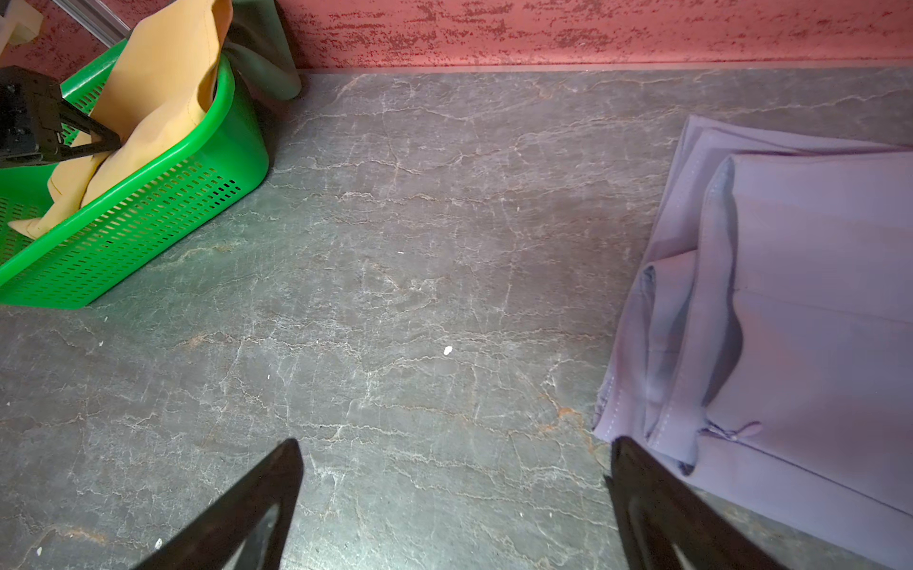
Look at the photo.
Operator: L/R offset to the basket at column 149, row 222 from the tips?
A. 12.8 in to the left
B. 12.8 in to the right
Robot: A. 12.8 in to the left
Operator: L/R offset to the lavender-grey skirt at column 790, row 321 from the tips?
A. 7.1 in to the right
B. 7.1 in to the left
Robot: A. 7.1 in to the right
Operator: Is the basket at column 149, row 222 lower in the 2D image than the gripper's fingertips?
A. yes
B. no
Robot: B. no
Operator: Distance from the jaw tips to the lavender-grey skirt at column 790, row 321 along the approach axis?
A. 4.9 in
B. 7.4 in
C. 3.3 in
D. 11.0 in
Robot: C. 3.3 in
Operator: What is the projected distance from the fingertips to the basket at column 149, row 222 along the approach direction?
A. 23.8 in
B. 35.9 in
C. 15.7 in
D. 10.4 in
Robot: D. 10.4 in
